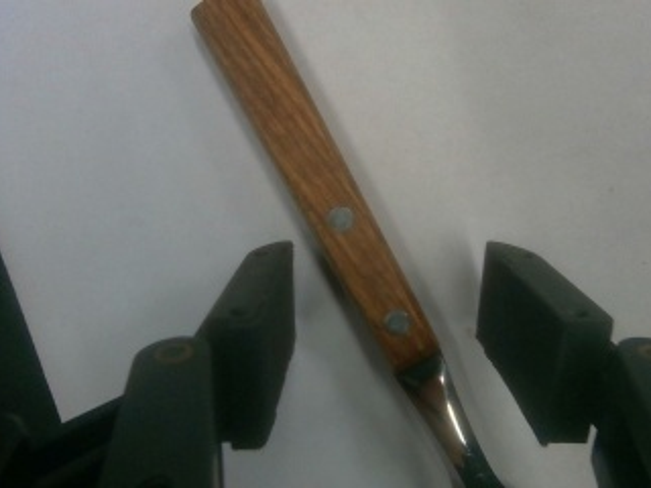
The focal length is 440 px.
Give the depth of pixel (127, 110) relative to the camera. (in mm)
The depth is 116 millimetres.

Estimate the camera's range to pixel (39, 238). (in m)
Around 0.118 metres.

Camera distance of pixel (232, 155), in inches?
About 4.5 inches.

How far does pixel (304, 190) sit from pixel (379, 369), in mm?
I get 51 millimetres.

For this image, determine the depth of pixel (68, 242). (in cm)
Pixel (68, 242) sits about 11.7 centimetres away.

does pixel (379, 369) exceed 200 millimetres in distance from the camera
No.

